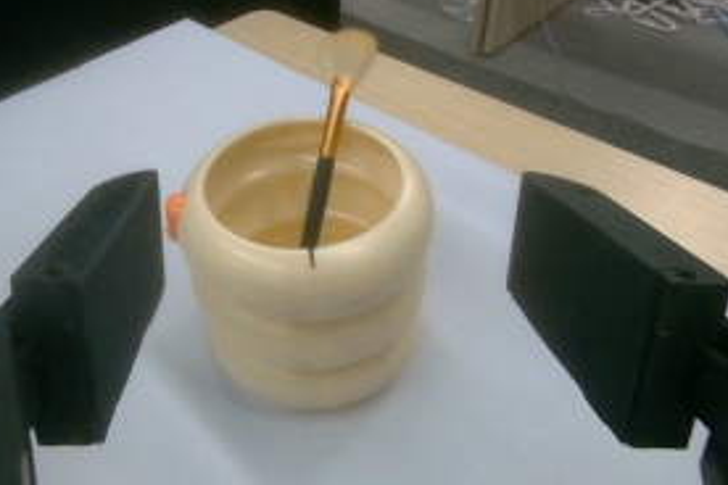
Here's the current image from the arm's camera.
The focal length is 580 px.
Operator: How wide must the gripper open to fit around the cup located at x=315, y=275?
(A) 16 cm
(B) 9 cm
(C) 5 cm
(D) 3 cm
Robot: (B)
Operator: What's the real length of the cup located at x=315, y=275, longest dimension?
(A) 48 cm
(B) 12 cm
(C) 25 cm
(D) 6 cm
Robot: (B)
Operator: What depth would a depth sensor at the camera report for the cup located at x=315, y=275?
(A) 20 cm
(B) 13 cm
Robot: (A)
